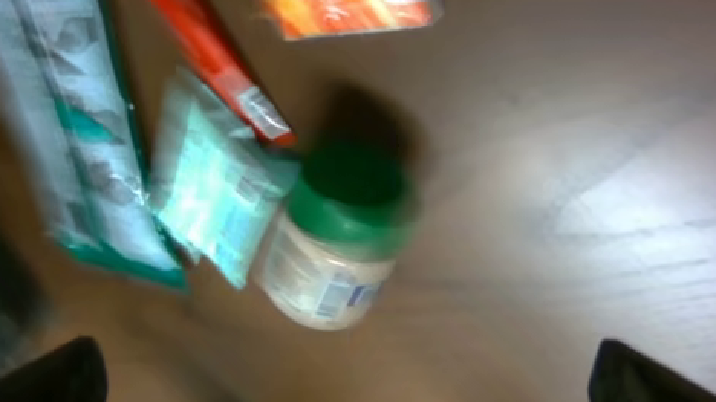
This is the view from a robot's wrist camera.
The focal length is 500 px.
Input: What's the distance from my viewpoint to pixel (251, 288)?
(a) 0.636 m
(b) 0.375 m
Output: b
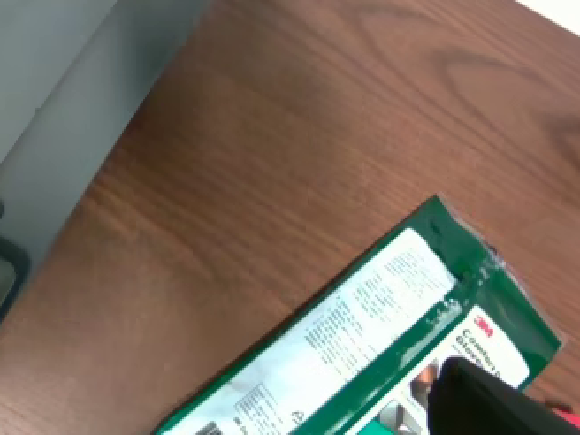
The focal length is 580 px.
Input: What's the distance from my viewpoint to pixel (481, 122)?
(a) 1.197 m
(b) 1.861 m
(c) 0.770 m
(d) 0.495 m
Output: d
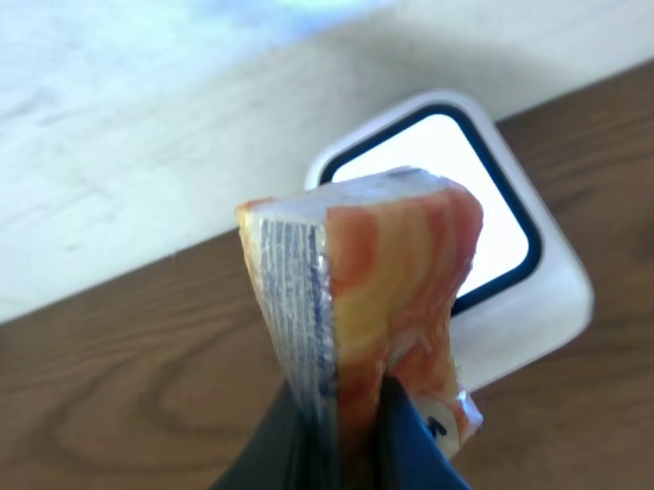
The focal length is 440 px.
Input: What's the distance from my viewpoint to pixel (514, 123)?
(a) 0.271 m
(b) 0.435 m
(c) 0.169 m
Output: a
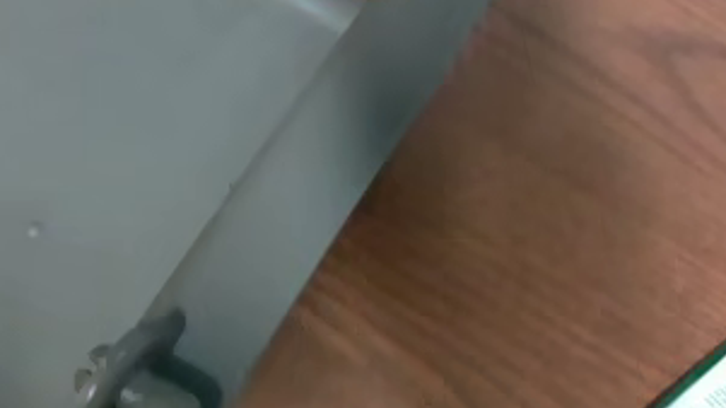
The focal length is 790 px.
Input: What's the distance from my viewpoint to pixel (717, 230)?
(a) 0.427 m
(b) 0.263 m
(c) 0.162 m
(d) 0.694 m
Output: a
